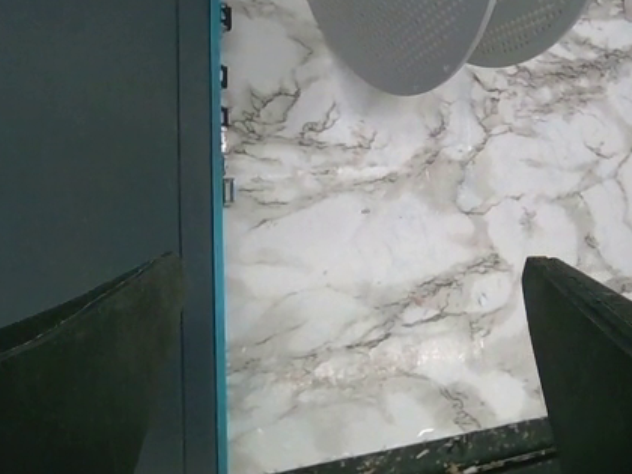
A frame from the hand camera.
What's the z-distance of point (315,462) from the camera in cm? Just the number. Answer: 35.9
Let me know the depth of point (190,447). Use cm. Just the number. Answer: 29.6
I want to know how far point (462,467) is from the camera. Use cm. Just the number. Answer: 39.2
